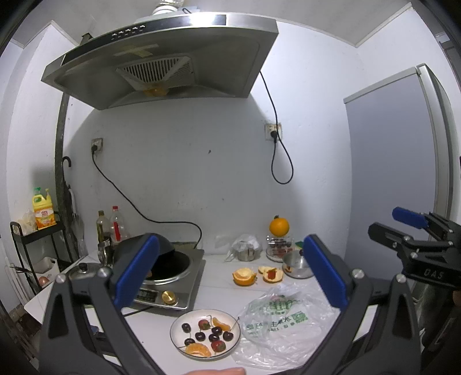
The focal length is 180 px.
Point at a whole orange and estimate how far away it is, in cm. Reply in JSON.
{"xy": [279, 226], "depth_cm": 76.0}
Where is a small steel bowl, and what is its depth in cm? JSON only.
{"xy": [297, 264], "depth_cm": 62.0}
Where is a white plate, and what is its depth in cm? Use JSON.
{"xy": [176, 332], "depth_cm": 33.7}
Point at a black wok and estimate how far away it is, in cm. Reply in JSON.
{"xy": [170, 268], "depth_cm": 57.1}
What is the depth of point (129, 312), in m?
0.395
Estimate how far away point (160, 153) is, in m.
0.841
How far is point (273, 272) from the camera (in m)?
0.628
